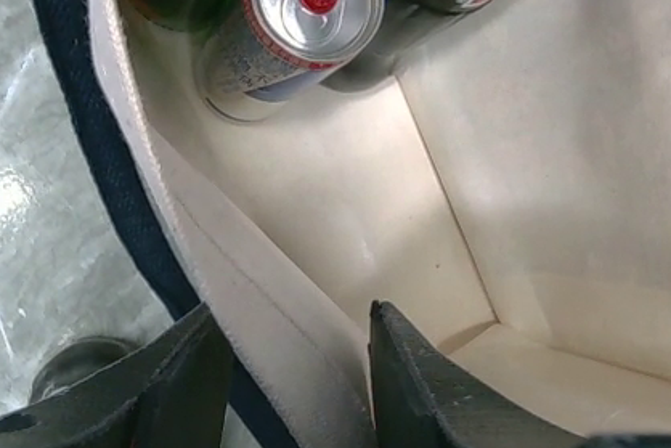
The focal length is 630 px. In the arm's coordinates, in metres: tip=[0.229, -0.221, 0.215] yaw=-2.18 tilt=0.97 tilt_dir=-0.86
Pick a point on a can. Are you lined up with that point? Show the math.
Can: at (307, 8)
Spot straight below the gripper: (186, 284)
Offset right in the image ≈ 0.022 m
Offset up in the image ≈ 0.103 m
Image right, in the arm's axes = (cos(yaw), sin(yaw)) = (cos(-2.18), sin(-2.18)) = (-0.572, -0.820)
Image up, in the arm's axes = (-sin(yaw), cos(yaw)) = (0.820, -0.572)
Move = offset right × image right + offset up × image up = 0.022 × (-0.572, -0.820) + 0.103 × (0.820, -0.572) = (0.072, -0.077) m
New position = tip + move = (0.229, -0.221) + (0.072, -0.077) = (0.301, -0.298) m
Distance to move = √(0.072² + (-0.077)²) = 0.105 m
Lined up (within 0.02 m)? 0.105 ≥ 0.02, so no
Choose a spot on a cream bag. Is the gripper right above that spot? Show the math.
Cream bag: at (589, 190)
Spot straight below the gripper: (186, 284)
Offset right in the image ≈ 0.167 m
Offset up in the image ≈ 0.048 m
Image right, in the arm's axes = (cos(yaw), sin(yaw)) = (cos(-2.18), sin(-2.18)) = (-0.572, -0.820)
Image up, in the arm's axes = (-sin(yaw), cos(yaw)) = (0.820, -0.572)
Move = offset right × image right + offset up × image up = 0.167 × (-0.572, -0.820) + 0.048 × (0.820, -0.572) = (-0.056, -0.164) m
New position = tip + move = (0.229, -0.221) + (-0.056, -0.164) = (0.173, -0.385) m
Distance to move = √((-0.056)² + (-0.164)²) = 0.173 m
Lined up (within 0.02 m)? 0.173 ≥ 0.02, so no
